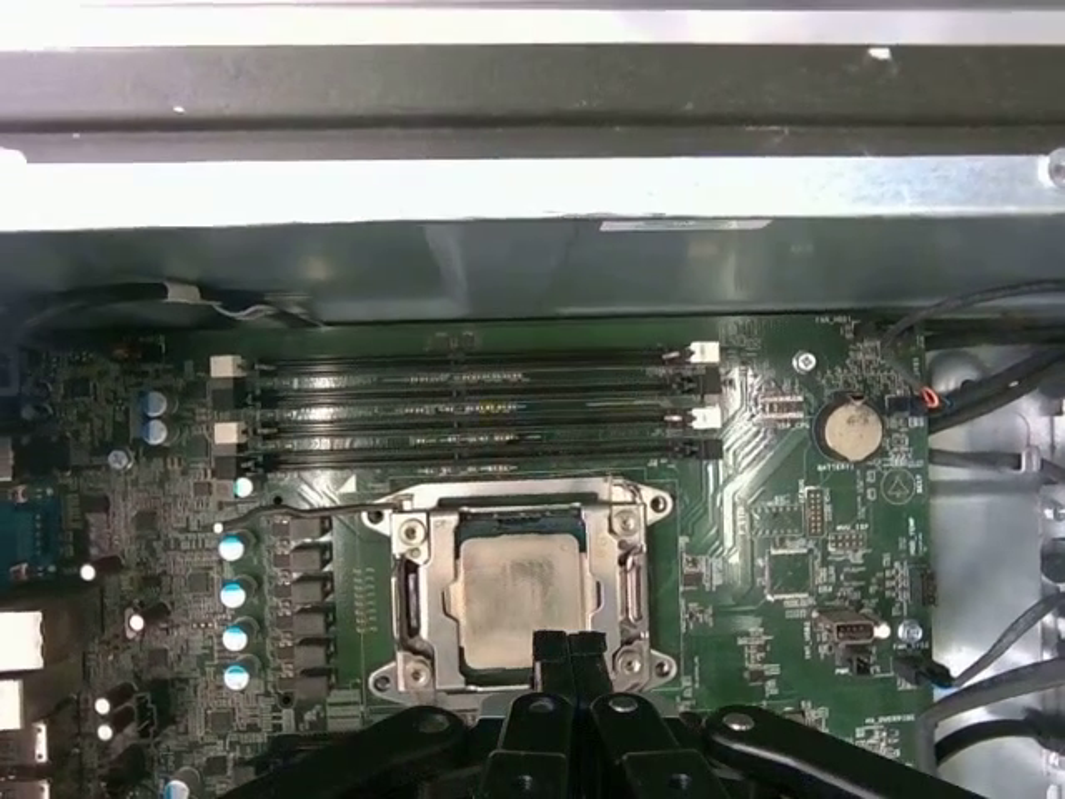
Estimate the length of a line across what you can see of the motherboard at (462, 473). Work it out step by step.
Actual size ≈ 12.7 cm
Edge pixels: (459, 325), (468, 714)
Apparent size = √((468 - 459)² + (714 - 325)²) = 389 px
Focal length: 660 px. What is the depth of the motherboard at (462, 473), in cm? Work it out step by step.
Depth = focal length × actual size / apparent size = 660 × 12.7 / 389 = 21.5 cm
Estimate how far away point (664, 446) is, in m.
0.219
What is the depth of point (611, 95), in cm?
6.9
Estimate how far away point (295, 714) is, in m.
0.216
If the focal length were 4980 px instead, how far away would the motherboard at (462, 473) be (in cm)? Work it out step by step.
Depth = focal length × actual size / apparent size = 4980 × 12.7 / 389 = 162.6 cm
